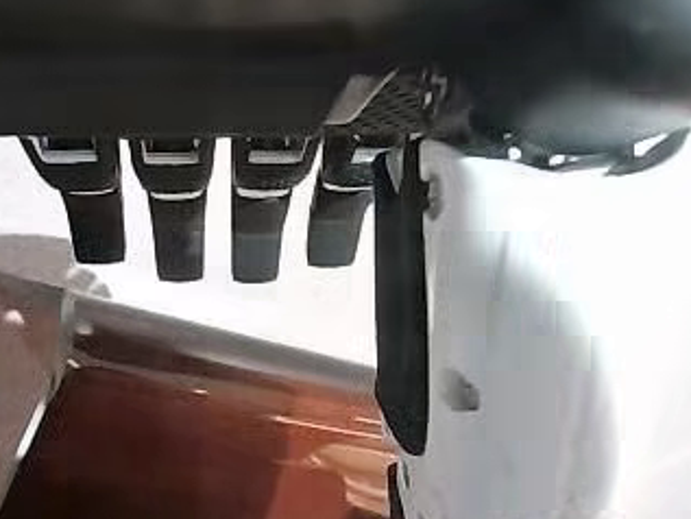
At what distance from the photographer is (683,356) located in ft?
3.631

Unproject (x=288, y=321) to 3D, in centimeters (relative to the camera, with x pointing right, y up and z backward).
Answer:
(-6.2, -6.6, -73.7)

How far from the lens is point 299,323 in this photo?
0.746m

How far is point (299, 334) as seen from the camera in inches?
29.34

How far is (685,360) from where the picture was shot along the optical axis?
3.639ft

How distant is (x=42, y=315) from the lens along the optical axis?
0.580 m

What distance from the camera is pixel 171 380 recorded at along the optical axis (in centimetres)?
27.3

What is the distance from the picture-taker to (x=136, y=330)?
268mm

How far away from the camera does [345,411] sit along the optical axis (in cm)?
32.7

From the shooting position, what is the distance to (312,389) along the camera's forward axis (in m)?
0.316

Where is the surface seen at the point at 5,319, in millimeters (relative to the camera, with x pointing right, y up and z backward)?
(-294, -50, -561)

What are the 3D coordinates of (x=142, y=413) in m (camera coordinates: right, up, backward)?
(-0.084, -0.063, -0.273)
